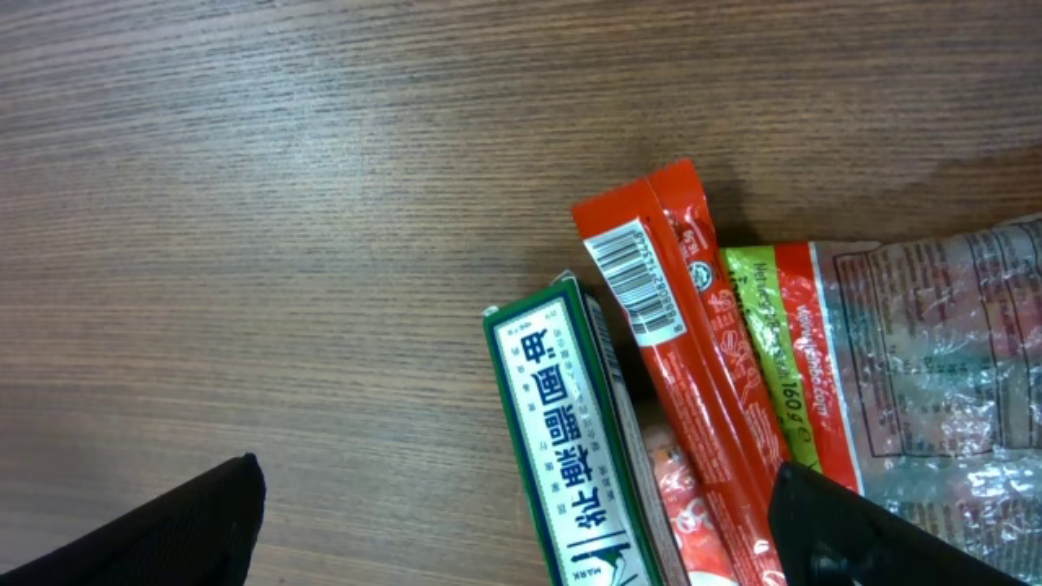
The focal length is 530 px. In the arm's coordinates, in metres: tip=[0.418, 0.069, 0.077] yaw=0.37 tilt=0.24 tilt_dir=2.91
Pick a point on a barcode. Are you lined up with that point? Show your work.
Barcode: at (621, 249)
Where the gripper would land: (557, 359)
Error right in the picture ≈ 0.015 m
Error up in the picture ≈ 0.031 m
Picture right, in the arm's axes = (cos(yaw), sin(yaw)) = (cos(0.37), sin(0.37)) = (0.932, 0.362)
Picture up, in the arm's axes = (-sin(yaw), cos(yaw)) = (-0.362, 0.932)
Move = error right × picture right + error up × picture up = 0.015 × (0.932, 0.362) + 0.031 × (-0.362, 0.932) = (0.003, 0.034) m
Goal = tip + move = (0.418, 0.069) + (0.003, 0.034) = (0.421, 0.103) m
Distance to move = √(0.003² + 0.034²) = 0.034 m
Lined up (within 0.02 m)? 0.034 ≥ 0.02, so no
